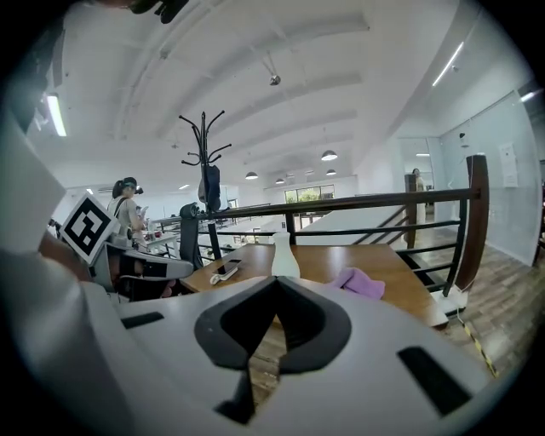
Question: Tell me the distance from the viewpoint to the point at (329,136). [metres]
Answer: 4.13

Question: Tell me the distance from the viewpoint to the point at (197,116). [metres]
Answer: 2.64

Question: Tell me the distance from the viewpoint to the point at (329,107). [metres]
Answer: 2.84

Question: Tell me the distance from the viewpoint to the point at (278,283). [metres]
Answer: 0.09

